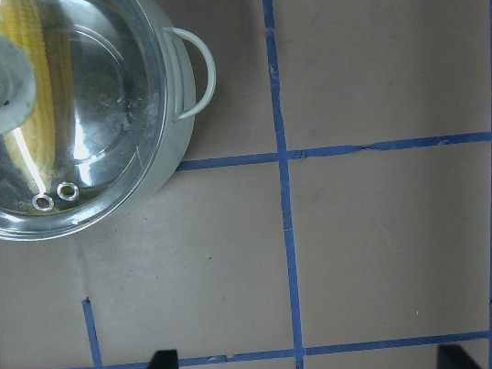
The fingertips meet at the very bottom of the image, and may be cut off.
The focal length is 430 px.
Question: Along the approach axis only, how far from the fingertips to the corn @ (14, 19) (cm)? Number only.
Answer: 21.7

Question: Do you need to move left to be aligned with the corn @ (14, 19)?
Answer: Yes.

